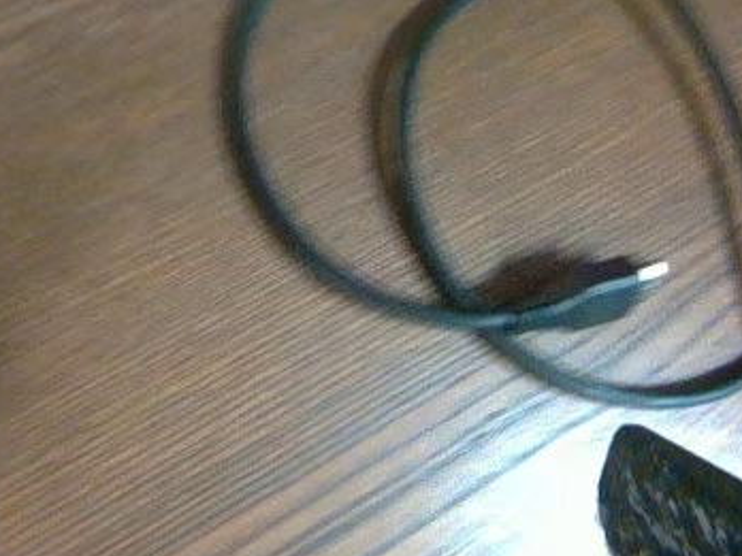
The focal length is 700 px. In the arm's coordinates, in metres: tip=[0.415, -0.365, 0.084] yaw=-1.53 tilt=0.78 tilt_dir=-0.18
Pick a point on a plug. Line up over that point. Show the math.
Plug: pixel (598, 292)
Spot straight below the gripper: (205, 442)
Gap right in the picture ~ 0.105 m
Gap up in the picture ~ 0.041 m
Picture right, in the arm's axes = (cos(yaw), sin(yaw)) = (cos(-1.53), sin(-1.53)) = (0.041, -0.999)
Picture up, in the arm's axes = (-sin(yaw), cos(yaw)) = (0.999, 0.041)
Move = gap right * picture right + gap up * picture up = 0.105 * (0.041, -0.999) + 0.041 * (0.999, 0.041) = (0.045, -0.103) m
Goal = tip + move = (0.415, -0.365) + (0.045, -0.103) = (0.460, -0.468) m
Length of the move = sqrt(0.045**2 + (-0.103)**2) = 0.112 m
Lined up before moving (within 0.02 m)? 0.112 >= 0.02, so no
